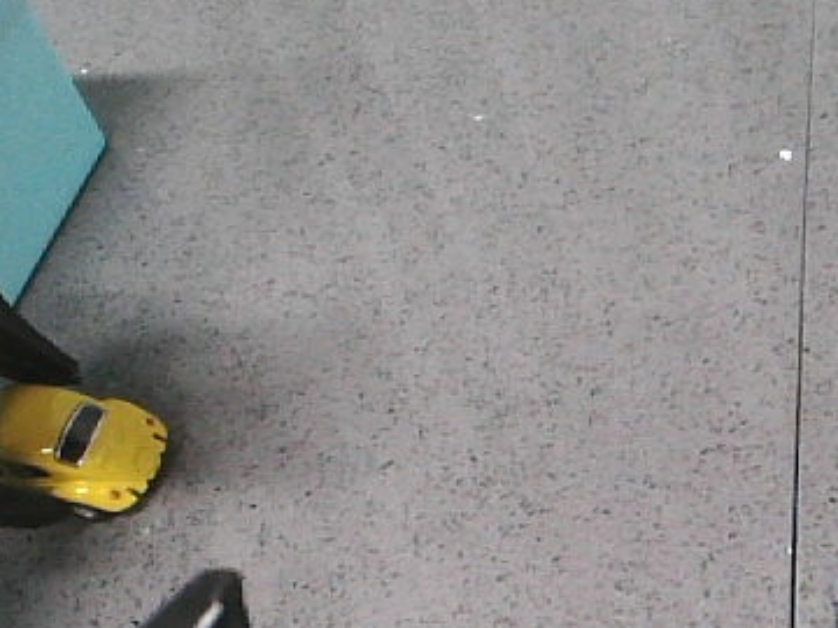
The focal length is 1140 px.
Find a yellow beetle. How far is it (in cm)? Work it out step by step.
Position in the image: (87, 450)
Edge pixels: (32, 487), (68, 389)
Size in pixels = sqrt((68 - 32)**2 + (487 - 389)**2) = 104 px
Real size ~ 3.9 cm
Depth = focal length * real size / size in pixels = 1140 * 3.9 / 104 = 42.8 cm
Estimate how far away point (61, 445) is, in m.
0.421
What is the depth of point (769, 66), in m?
0.514
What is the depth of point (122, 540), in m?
0.438
